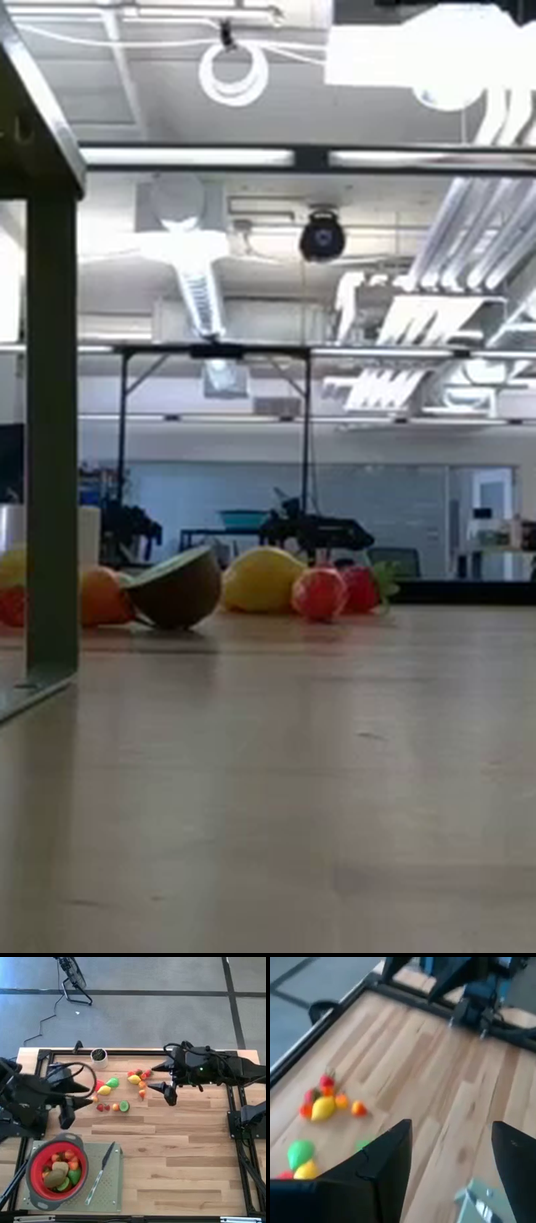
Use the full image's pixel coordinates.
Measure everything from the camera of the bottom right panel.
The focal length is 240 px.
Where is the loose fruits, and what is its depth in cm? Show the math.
Position in the image: (321, 1105)
Edges: (322, 1096), (324, 1119)
Apparent size = √((324 - 322)² + (1119 - 1096)²) = 23 px
Real size ≈ 5.0 cm
Distance = focal length · real size / apparent size = 240 · 5.0 / 23 = 52.2 cm
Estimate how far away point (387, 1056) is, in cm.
65.7
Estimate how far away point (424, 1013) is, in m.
0.771
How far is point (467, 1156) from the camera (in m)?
0.539
